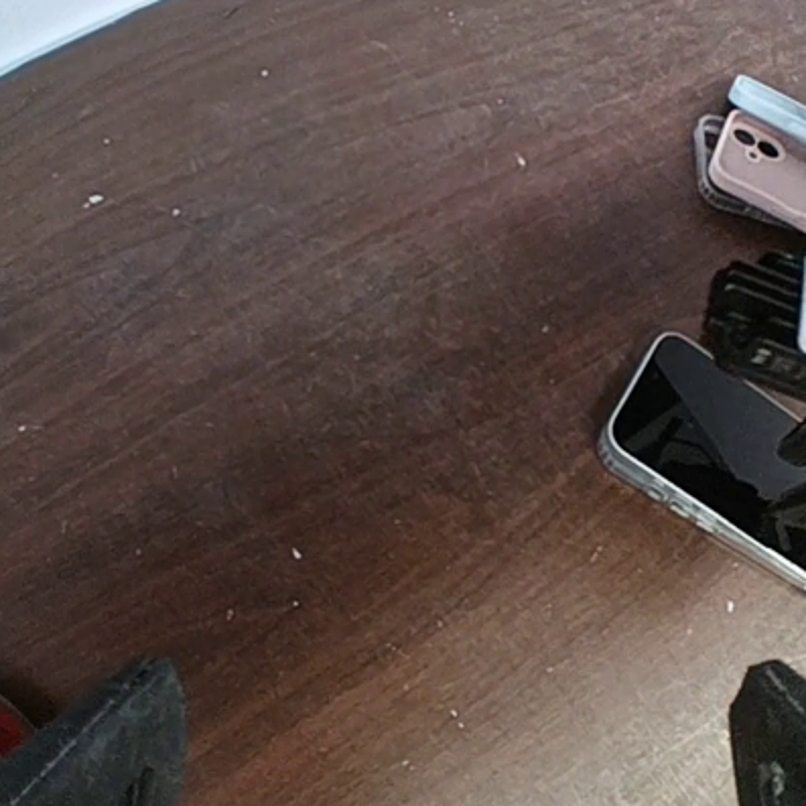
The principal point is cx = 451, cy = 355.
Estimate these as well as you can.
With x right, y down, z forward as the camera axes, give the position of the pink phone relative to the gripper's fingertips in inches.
7.6, -6.7, 11.7

